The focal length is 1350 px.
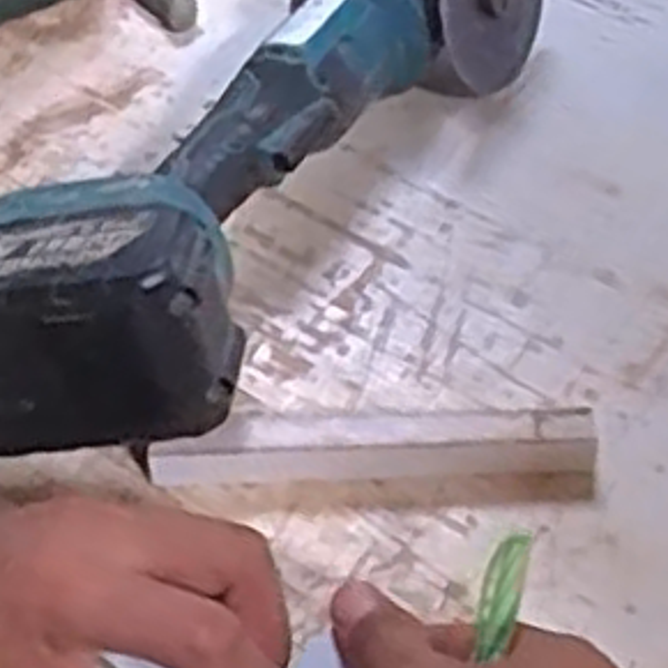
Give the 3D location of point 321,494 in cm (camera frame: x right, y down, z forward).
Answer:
(-0.4, 5.9, 50.6)

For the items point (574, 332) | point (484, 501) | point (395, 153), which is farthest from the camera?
point (395, 153)

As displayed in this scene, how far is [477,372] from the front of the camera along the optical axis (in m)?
0.54

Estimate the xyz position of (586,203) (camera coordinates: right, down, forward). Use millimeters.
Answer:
(114, -59, 602)

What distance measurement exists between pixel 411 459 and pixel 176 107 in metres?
0.24

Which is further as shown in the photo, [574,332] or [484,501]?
[574,332]

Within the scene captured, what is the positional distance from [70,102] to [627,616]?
0.36 m

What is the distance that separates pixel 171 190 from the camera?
1.620 feet

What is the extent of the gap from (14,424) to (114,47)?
0.26 meters

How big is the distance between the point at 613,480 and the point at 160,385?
171 millimetres

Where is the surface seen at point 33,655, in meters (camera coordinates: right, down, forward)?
(-0.085, 0.091, 0.396)

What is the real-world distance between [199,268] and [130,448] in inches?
3.35

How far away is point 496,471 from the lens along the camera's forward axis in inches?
19.74

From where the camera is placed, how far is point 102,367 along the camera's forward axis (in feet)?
1.55

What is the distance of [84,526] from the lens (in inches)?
15.97

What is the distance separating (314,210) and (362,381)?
0.327 feet

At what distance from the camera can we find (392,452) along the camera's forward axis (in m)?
0.50

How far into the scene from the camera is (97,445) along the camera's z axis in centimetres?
50.5

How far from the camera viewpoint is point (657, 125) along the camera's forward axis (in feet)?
2.09

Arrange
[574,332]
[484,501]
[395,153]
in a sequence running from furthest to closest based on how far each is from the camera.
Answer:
[395,153]
[574,332]
[484,501]

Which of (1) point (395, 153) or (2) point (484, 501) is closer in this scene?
(2) point (484, 501)

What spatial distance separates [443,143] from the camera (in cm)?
63.6
